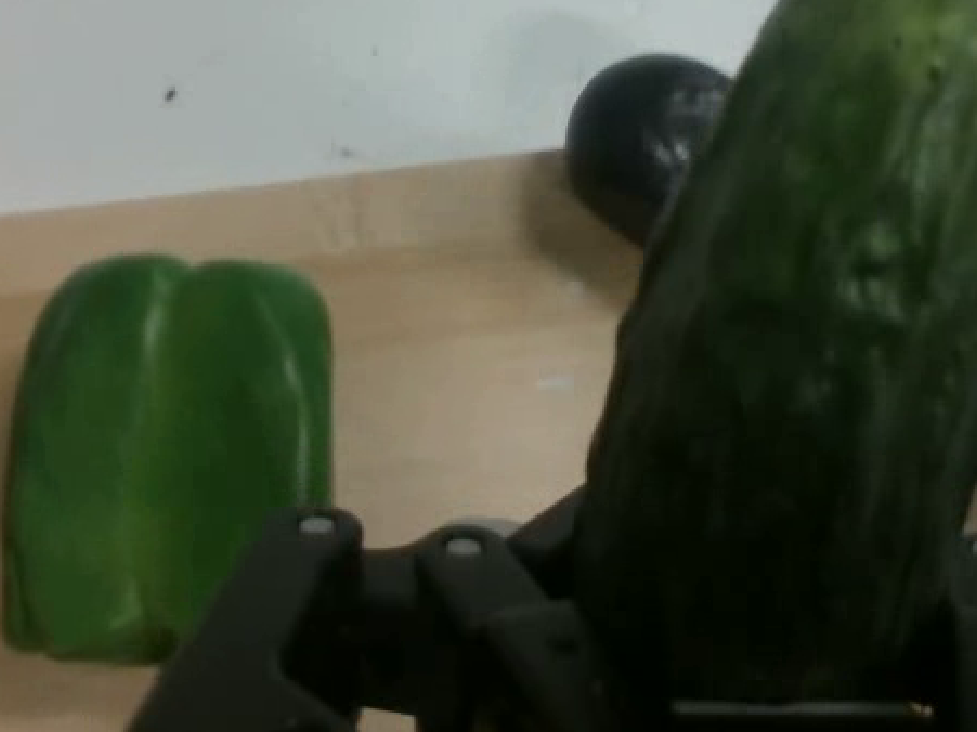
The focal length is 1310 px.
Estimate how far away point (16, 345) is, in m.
0.311
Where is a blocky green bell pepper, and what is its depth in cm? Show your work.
Pixel: (165, 484)
Edges: (156, 662), (183, 260)
Span in pixels = sqrt((183 - 156)^2 + (662 - 260)^2) = 403 px
True span: about 7.6 cm
Depth = focal length * true span / span in pixels = 1310 * 7.6 / 403 = 24.7 cm
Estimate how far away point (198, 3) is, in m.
0.345
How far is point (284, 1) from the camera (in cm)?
34.7
